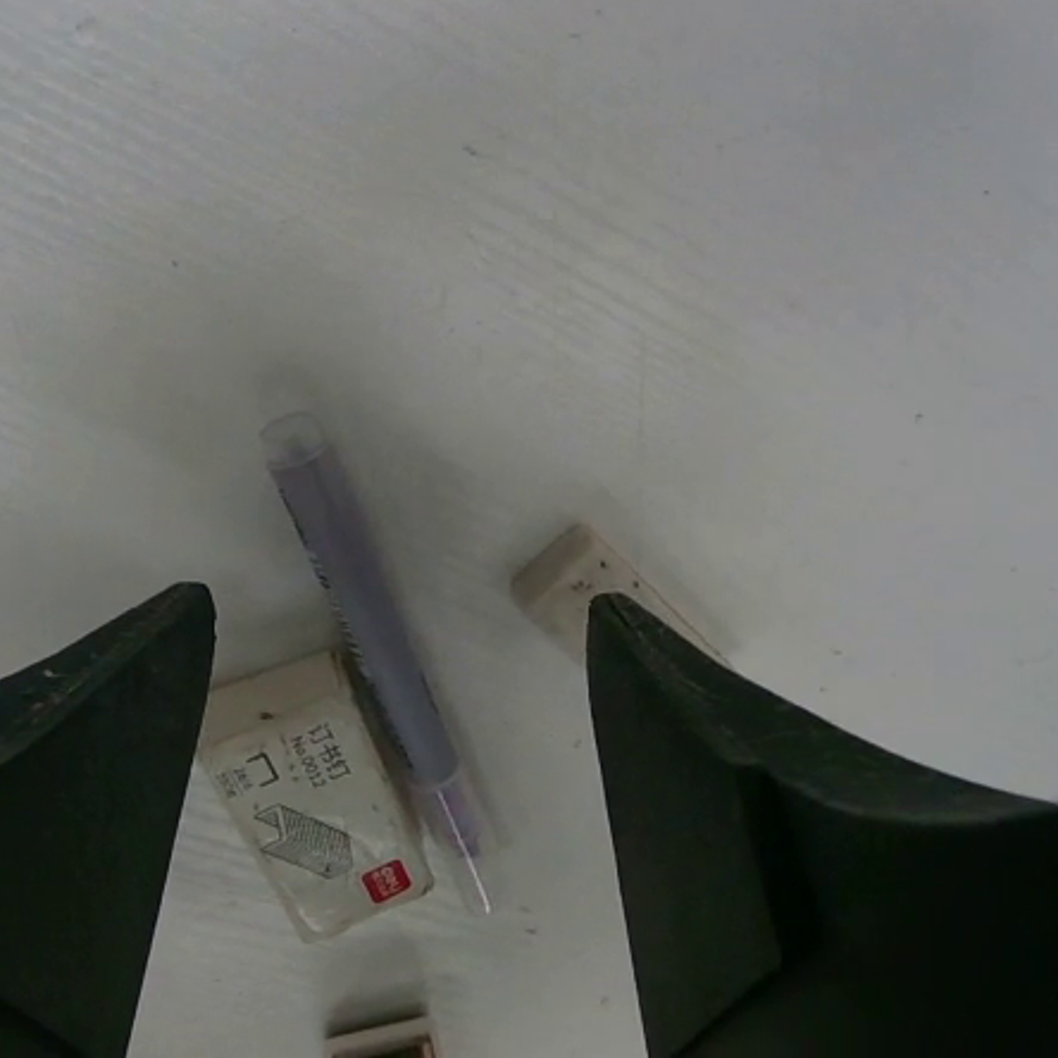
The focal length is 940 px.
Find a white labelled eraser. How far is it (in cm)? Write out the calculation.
Pixel: (291, 761)
Endpoints: (239, 827), (383, 765)
Apparent span = sqrt((383 - 239)**2 + (827 - 765)**2) = 157 px
Physical span ~ 2.9 cm
Depth = focal length * physical span / apparent span = 940 * 2.9 / 157 = 17.4 cm
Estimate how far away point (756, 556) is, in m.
0.19
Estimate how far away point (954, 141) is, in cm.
16.8
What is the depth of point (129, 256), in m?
0.15
